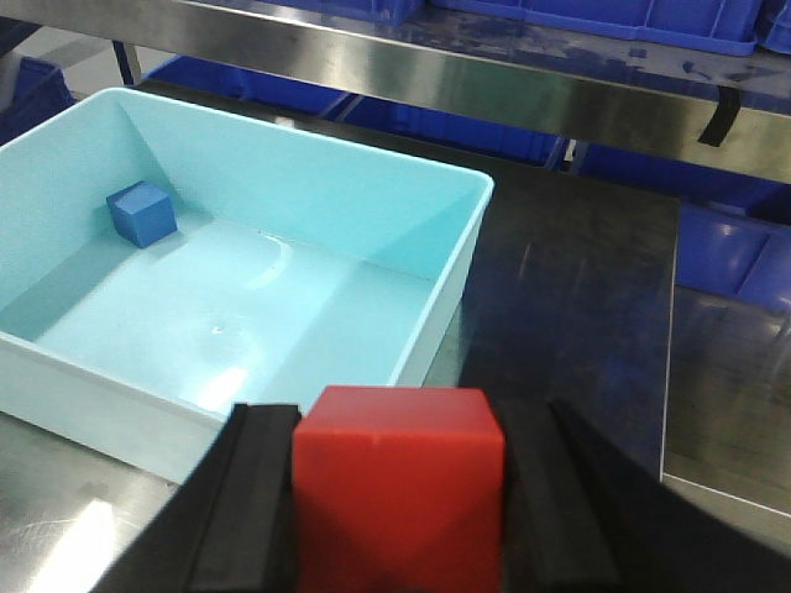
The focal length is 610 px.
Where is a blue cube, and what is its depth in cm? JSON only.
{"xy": [142, 214], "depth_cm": 47.7}
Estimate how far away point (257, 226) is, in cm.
51.4
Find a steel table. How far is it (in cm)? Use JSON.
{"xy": [581, 284], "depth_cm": 48.5}
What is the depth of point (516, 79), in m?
0.553
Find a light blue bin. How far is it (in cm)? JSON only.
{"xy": [451, 278], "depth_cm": 35.8}
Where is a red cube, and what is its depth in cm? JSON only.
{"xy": [398, 488], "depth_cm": 9.7}
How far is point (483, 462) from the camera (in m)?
0.096
